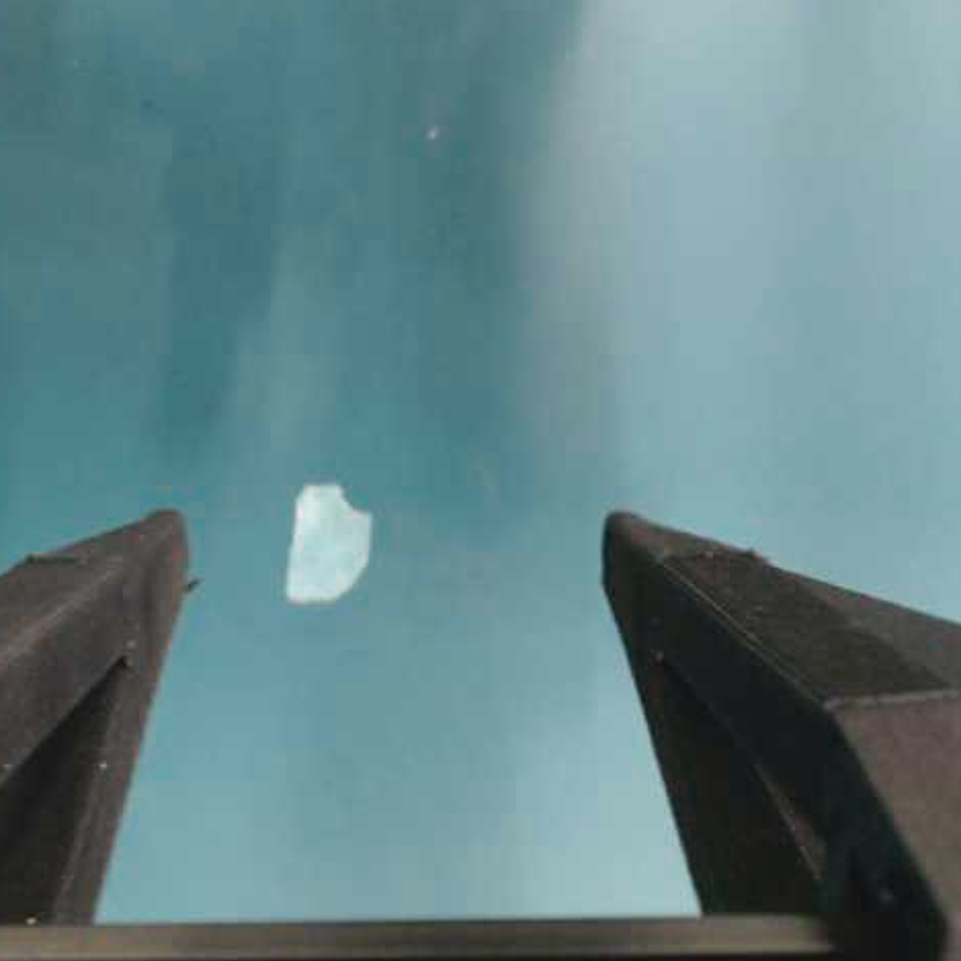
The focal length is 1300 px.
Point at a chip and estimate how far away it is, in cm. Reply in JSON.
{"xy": [328, 544], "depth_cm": 18.9}
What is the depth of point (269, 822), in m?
0.185
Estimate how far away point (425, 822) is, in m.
0.187
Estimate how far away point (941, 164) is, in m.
0.199
